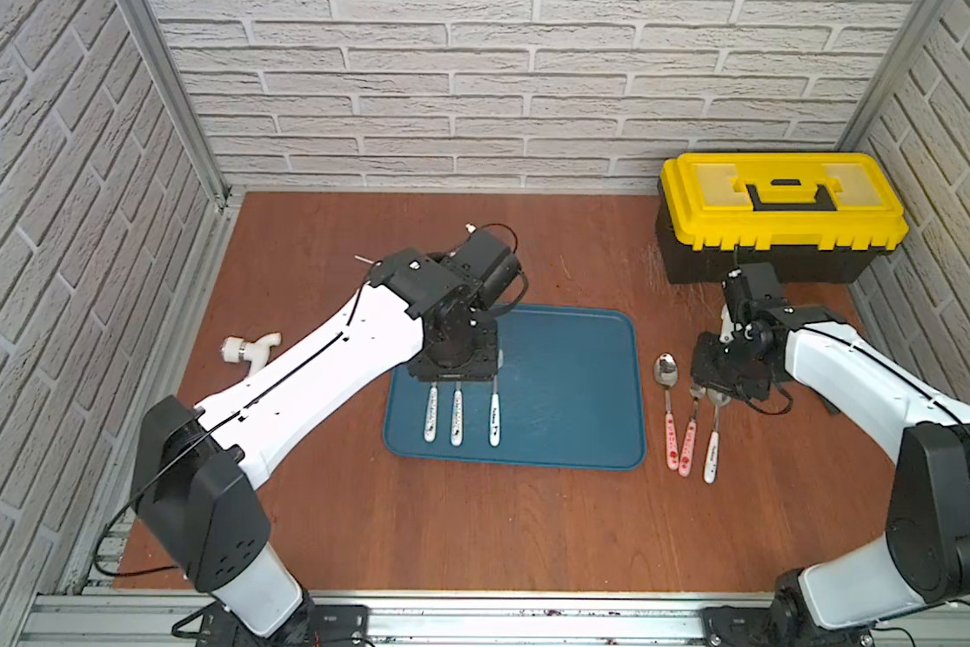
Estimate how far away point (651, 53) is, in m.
1.04
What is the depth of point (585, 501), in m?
0.86
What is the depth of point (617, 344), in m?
1.01
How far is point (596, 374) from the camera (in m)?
0.98
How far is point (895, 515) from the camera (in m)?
0.49
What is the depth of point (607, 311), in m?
1.07
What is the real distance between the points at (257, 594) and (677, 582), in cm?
51.7
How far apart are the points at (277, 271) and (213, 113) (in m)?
0.30
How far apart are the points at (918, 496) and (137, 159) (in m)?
1.07
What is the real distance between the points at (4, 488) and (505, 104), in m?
0.88
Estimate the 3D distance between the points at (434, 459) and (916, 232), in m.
0.82
